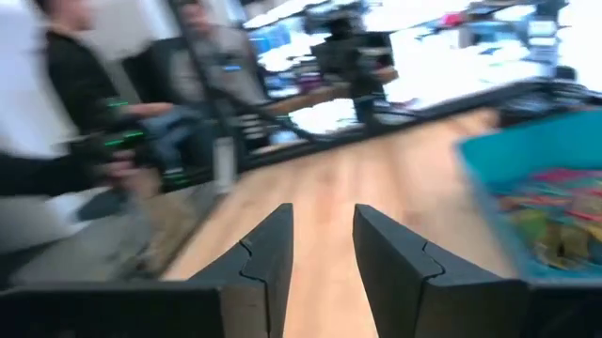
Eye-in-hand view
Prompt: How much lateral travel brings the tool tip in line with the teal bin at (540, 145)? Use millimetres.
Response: 297 millimetres to the right.

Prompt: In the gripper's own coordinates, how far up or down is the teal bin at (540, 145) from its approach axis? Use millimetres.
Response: 55 millimetres down.

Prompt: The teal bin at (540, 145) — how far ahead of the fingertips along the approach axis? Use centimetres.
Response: 27.8 centimetres.

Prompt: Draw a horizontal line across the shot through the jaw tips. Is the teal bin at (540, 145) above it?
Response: Yes.

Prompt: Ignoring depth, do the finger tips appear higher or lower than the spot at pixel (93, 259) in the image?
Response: Higher.

